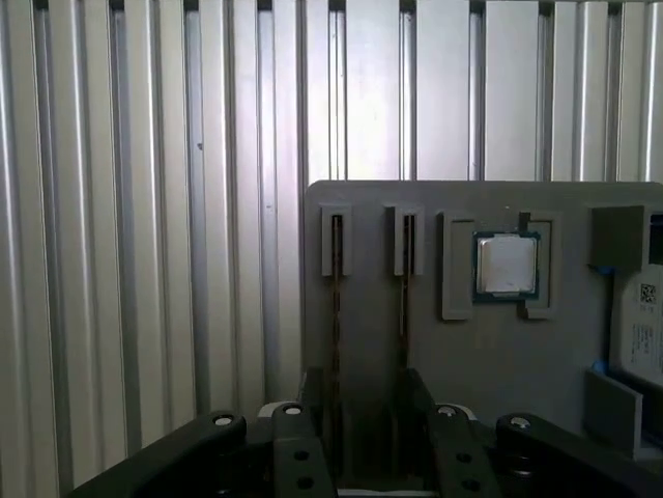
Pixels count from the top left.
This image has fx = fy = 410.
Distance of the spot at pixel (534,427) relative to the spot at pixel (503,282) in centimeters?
about 12.1 cm
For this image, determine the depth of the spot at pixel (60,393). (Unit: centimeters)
about 23.1 cm
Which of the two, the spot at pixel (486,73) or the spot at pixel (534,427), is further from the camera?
the spot at pixel (486,73)
